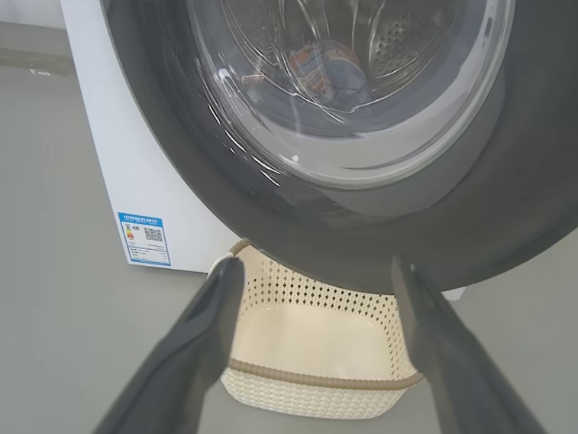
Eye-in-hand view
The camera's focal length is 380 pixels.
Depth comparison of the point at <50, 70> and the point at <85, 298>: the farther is the point at <50, 70>.
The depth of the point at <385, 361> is 57 centimetres.
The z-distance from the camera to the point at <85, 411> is 50 centimetres.
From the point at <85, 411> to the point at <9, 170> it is 59 centimetres.
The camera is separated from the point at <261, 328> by 61 centimetres.
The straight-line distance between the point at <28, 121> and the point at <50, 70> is 26 centimetres.
